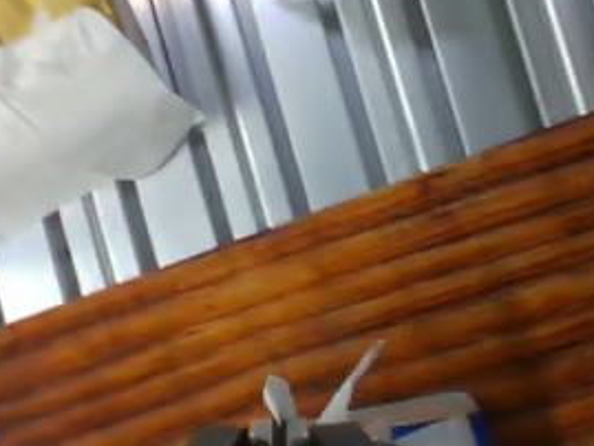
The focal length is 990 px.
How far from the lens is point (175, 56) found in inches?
19.27

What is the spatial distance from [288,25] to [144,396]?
0.193 meters

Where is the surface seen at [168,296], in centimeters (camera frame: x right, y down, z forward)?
(-6.2, 3.6, 48.6)

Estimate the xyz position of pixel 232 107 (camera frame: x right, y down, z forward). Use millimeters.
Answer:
(-31, -57, 485)

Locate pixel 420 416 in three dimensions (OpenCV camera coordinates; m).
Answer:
(0.055, 0.085, 0.448)

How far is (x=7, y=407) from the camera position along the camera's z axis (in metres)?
0.491

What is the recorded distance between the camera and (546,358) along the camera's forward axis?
477 mm

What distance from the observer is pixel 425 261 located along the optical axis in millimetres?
479

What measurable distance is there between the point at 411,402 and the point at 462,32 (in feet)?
0.585

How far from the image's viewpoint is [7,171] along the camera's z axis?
443mm

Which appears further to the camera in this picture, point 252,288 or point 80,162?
point 252,288

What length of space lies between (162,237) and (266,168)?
6.1cm

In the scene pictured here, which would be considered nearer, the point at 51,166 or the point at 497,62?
the point at 51,166

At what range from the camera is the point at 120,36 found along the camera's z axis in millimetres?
429

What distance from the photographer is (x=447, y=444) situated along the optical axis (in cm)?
42.6

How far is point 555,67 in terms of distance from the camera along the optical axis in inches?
18.73

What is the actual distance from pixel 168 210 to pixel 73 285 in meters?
0.059

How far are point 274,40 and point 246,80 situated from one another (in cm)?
2.4

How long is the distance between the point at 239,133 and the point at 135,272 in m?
0.085

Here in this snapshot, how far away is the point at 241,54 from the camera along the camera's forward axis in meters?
0.485

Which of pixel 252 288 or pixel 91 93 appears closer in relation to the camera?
pixel 91 93
